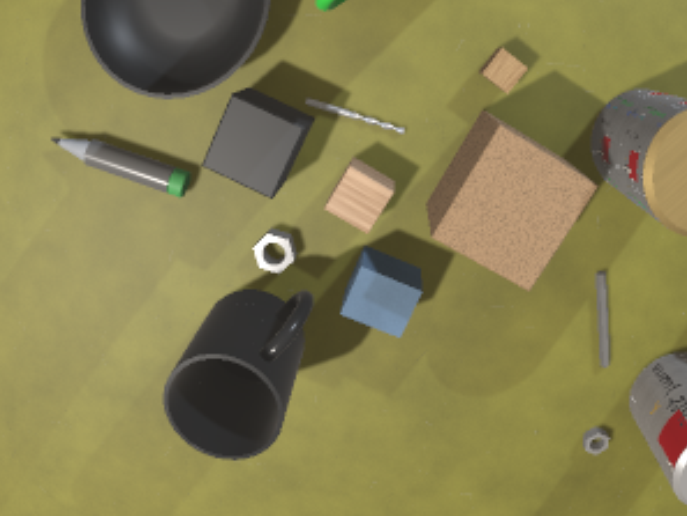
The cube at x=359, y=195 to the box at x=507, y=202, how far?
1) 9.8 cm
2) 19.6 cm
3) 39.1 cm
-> 1
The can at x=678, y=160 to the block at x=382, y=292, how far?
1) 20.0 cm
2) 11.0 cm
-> 1
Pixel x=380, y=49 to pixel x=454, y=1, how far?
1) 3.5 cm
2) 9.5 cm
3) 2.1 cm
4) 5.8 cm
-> 4
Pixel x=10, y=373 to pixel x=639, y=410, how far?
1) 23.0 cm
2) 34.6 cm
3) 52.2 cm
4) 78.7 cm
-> 3
